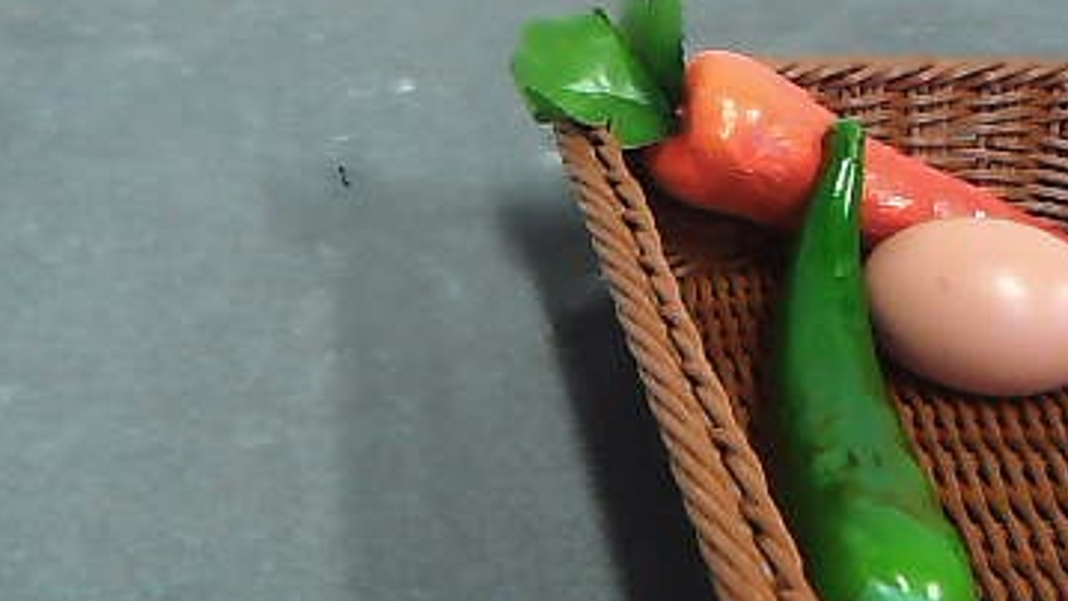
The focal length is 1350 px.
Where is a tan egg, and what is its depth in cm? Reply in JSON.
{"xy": [989, 304], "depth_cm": 32.6}
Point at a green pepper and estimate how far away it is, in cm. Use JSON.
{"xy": [885, 554], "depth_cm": 24.9}
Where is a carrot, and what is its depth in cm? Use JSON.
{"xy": [739, 156], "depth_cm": 35.7}
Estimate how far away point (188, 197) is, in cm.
46.2
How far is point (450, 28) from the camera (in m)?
0.60
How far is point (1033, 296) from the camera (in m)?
0.33
